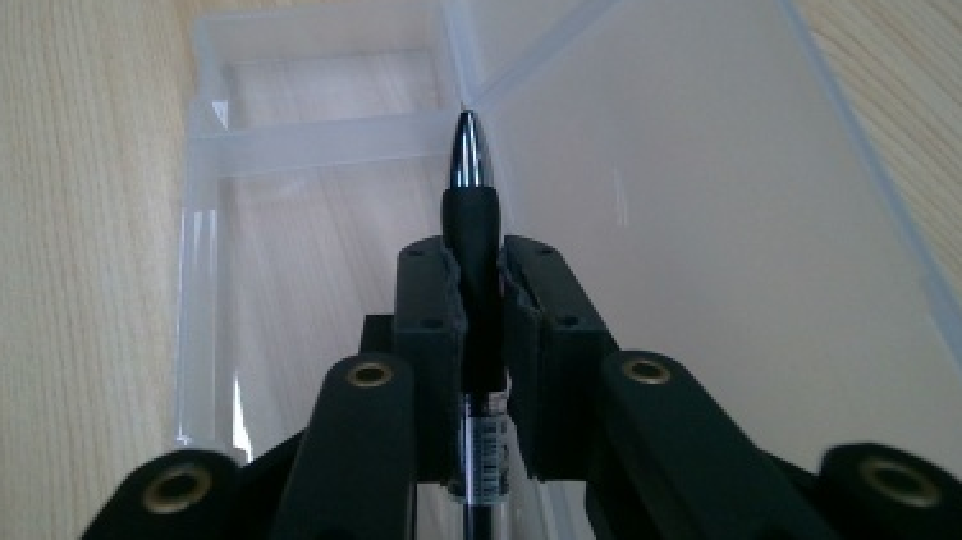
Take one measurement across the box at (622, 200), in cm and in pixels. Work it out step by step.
Physical span ≈ 20.6 cm
Edge pixels: (188, 187), (904, 210)
Span in pixels = √((904 − 188)² + (210 − 187)²) = 716 px
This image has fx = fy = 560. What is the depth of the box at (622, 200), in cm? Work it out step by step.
Distance = focal length × physical span / span in pixels = 560 × 20.6 / 716 = 16.1 cm
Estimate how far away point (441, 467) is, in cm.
7.7
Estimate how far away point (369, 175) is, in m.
0.160
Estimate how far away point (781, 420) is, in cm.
13.4
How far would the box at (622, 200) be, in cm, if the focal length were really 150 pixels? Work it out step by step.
Distance = focal length × physical span / span in pixels = 150 × 20.6 / 716 = 4.3 cm
